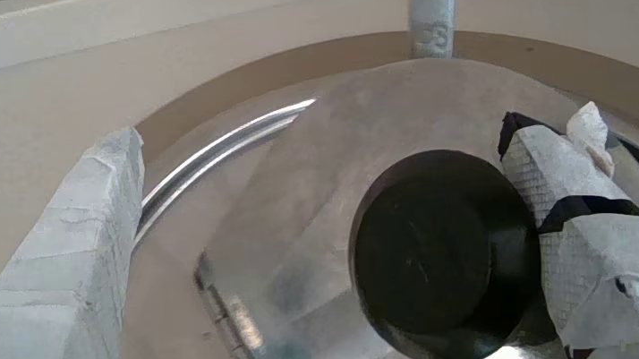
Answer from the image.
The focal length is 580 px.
**Question:** Need to know how much deeper the spot at pixel (97, 41) is than the spot at pixel (212, 79). (in cm) Return JSON.
**Answer:** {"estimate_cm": 3.9}

**Question:** Along the viewing direction, how far away is the spot at pixel (187, 188), in cm? Return JSON.
**Answer:** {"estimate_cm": 21.9}

**Question:** depth from camera for the spot at pixel (147, 3)
(in cm) Return JSON.
**Answer:** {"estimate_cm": 28.4}

**Question:** Camera-to-spot at pixel (492, 48) range, in cm? Return JSON.
**Answer:** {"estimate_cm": 25.3}

**Question:** Tell me the distance from the viewpoint to the spot at pixel (627, 8). (in cm) Return JSON.
**Answer:** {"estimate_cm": 27.0}

**Question:** How far does the camera sit from the spot at pixel (168, 156), in cm? Return JSON.
**Answer:** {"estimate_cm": 21.9}

